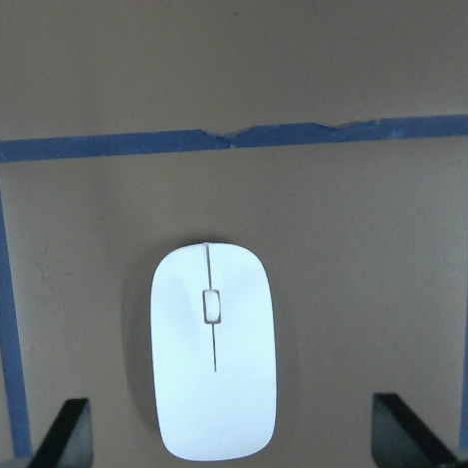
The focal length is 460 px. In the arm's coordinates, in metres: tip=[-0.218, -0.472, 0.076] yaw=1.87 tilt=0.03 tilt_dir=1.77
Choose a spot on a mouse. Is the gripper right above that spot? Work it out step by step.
Mouse: at (210, 298)
Going straight down, the gripper lands at: (216, 350)
Error right in the image ≈ -0.002 m
Error up in the image ≈ 0.024 m
Image right, in the arm's axes = (cos(yaw), sin(yaw)) = (cos(1.87), sin(1.87)) = (-0.295, 0.956)
Image up, in the arm's axes = (-sin(yaw), cos(yaw)) = (-0.956, -0.295)
Move = error right * image right + error up * image up = -0.002 * (-0.295, 0.956) + 0.024 * (-0.956, -0.295) = (-0.022, -0.009) m
New position = tip + move = (-0.218, -0.472) + (-0.022, -0.009) = (-0.240, -0.481) m
Distance to move = sqrt((-0.022)^2 + (-0.009)^2) = 0.024 m
Lined up (within 0.02 m)? 0.024 >= 0.02, so no
